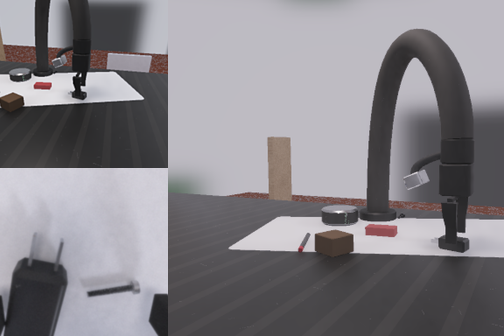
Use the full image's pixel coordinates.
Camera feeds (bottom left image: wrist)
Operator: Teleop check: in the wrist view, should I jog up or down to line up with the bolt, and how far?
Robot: 0.6 centimetres up
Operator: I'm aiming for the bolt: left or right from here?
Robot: right
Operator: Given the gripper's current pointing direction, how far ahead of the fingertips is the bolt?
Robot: 1.0 centimetres
